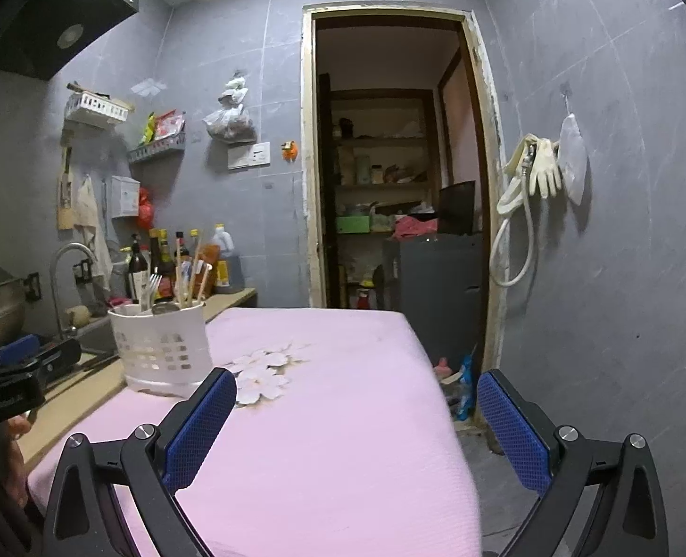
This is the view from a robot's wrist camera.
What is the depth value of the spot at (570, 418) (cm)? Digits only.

62.0

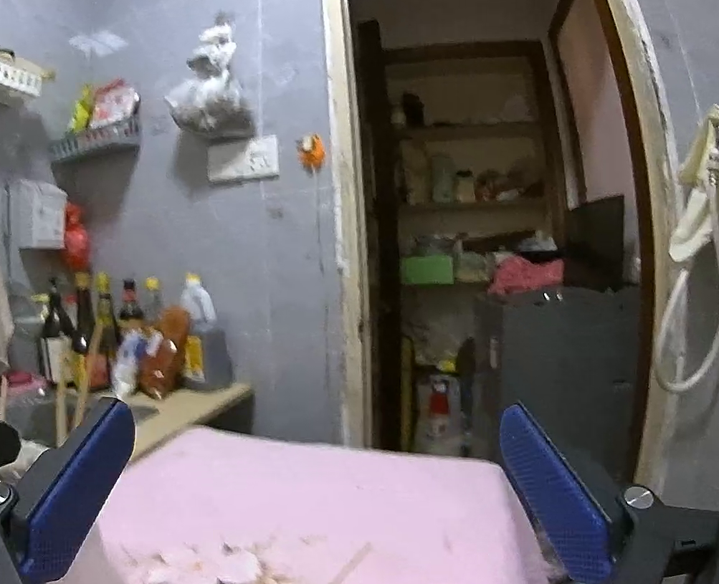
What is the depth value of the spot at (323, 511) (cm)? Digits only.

43.4

